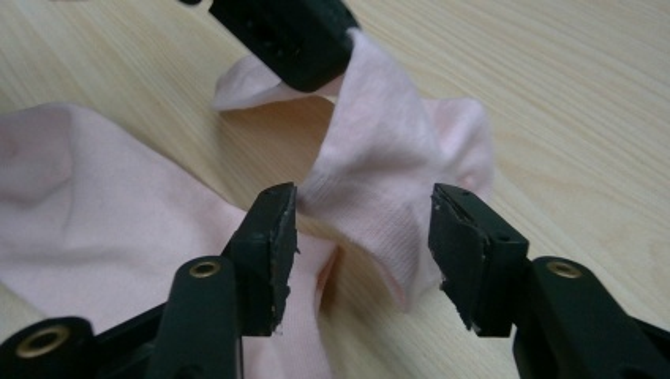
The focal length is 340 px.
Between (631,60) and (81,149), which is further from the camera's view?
(631,60)

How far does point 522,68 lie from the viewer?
21.3 cm

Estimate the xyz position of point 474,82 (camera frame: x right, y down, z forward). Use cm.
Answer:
(8.4, -6.4, 20.6)

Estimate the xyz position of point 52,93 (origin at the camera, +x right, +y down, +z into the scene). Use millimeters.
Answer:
(-159, -54, 193)

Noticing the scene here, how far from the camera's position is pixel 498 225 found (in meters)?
0.074

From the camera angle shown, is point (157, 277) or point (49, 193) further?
point (49, 193)

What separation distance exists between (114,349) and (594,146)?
22.7 cm

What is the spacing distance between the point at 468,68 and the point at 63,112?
233mm

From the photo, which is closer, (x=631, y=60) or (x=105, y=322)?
(x=105, y=322)

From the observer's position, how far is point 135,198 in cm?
15.1

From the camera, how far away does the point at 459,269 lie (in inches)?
3.15

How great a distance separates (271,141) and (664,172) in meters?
0.207

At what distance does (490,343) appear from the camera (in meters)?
0.137

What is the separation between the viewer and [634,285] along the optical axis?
15.0cm

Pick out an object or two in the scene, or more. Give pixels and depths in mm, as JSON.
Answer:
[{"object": "cloth", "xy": [380, 172], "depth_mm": 114}]

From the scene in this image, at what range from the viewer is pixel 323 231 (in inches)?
6.21

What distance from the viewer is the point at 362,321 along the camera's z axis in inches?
5.51

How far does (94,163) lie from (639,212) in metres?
0.262
